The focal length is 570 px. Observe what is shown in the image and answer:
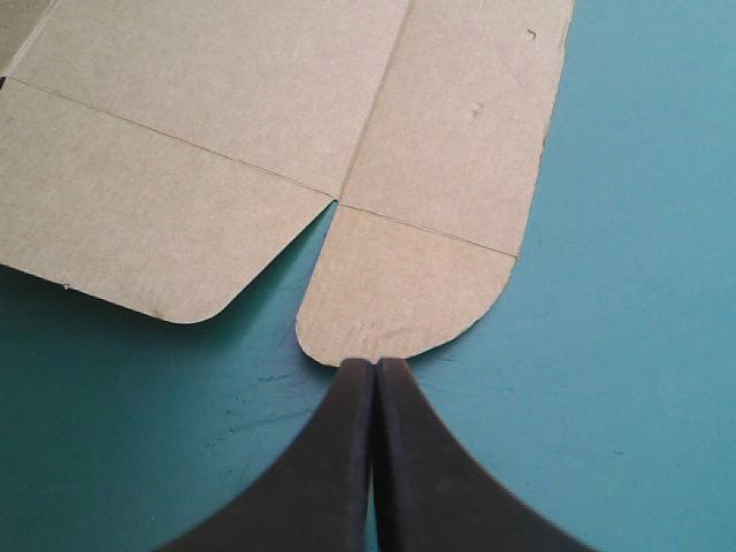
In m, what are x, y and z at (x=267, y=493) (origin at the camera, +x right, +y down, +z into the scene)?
(-0.012, 0.030, 0.071)

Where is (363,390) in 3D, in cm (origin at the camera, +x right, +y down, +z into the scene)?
(-0.1, 2.5, 10.1)

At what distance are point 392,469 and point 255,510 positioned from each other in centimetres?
2.0

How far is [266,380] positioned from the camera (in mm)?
197

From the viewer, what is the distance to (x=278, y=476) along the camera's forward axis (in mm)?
76

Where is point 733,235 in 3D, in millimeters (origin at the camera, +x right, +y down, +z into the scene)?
(146, -6, 229)

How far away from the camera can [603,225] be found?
229 mm

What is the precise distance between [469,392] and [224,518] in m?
0.146

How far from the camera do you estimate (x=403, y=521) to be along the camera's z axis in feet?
0.215

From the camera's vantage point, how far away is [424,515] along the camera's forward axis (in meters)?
0.066

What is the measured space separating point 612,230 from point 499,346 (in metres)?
0.069

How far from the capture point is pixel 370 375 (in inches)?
4.28

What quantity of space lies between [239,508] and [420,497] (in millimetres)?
22

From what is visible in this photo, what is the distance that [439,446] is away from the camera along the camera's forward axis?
0.084 meters

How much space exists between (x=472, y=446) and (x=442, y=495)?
0.412 feet

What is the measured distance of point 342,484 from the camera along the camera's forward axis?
74 mm

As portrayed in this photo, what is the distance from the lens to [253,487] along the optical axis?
0.073m
